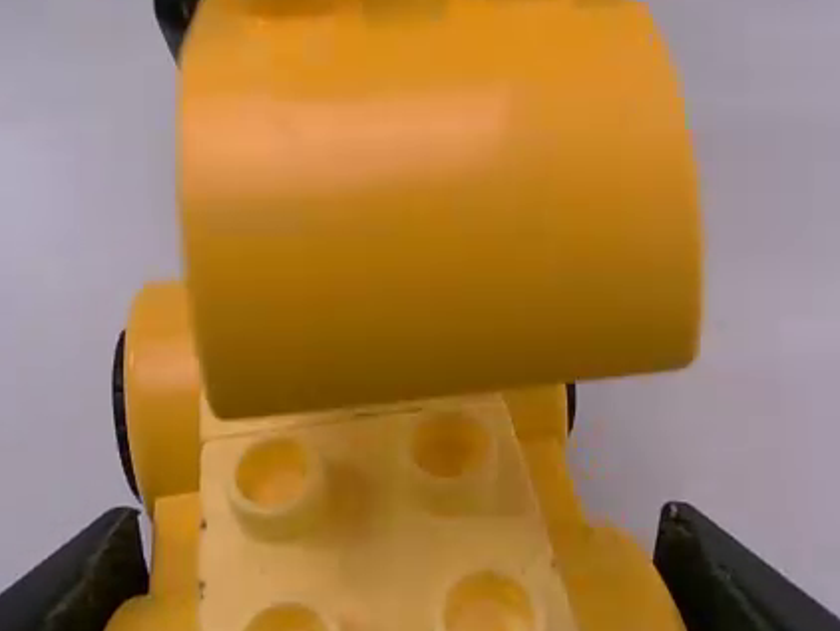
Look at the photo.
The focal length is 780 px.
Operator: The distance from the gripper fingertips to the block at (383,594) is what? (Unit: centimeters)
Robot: 3.0 cm away.
